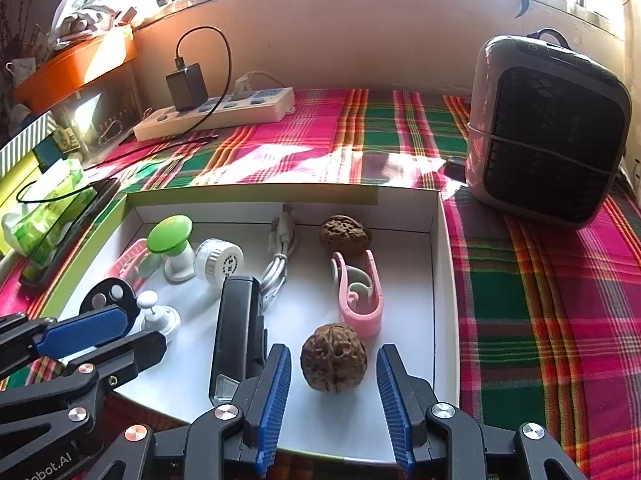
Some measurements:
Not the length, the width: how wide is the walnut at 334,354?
1.1 inches.
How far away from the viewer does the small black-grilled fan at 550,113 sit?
5.2 inches.
